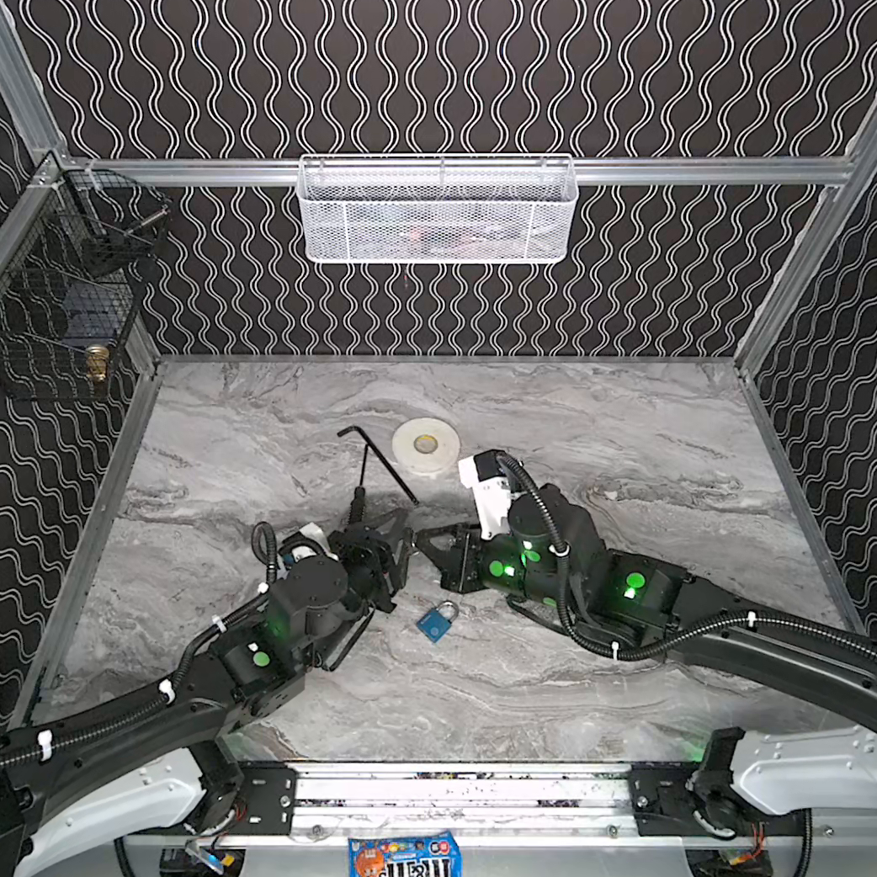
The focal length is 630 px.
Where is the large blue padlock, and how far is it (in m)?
(433, 624), 0.890 m
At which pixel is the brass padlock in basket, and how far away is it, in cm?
(97, 354), 82.5 cm
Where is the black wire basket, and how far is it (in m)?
(57, 306), 0.947 m
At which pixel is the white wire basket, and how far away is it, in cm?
(448, 199), 60.4 cm
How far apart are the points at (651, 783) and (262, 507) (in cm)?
66.6
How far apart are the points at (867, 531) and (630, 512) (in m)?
0.331
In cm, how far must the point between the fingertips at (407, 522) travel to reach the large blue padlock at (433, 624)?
20.6
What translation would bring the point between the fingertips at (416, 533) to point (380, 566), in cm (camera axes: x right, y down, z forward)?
-3.9, 2.8, -4.1
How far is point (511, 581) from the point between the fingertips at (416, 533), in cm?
14.5
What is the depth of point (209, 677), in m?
0.571
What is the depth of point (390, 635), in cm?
89.0
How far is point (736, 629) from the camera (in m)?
0.492
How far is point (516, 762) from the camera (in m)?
0.790
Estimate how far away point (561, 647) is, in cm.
87.8
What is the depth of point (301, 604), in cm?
56.3
